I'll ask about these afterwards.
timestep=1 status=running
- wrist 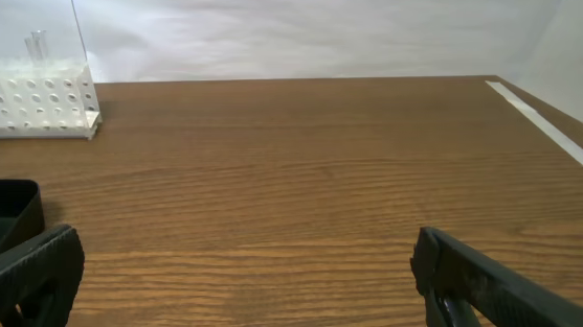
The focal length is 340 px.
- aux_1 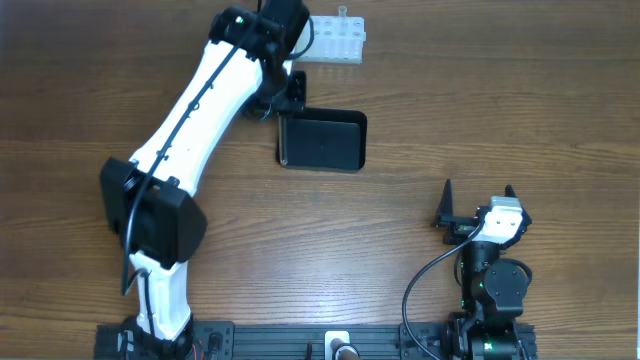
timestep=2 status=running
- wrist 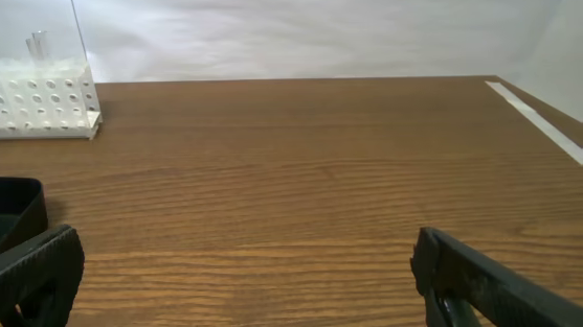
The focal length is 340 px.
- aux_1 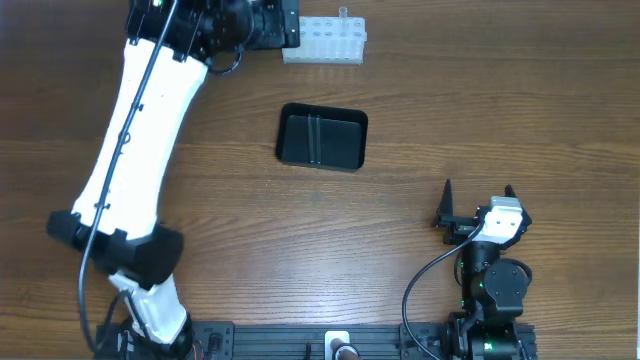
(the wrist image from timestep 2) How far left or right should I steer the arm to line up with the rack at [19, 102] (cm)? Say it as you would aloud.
Left by twenty-nine centimetres.
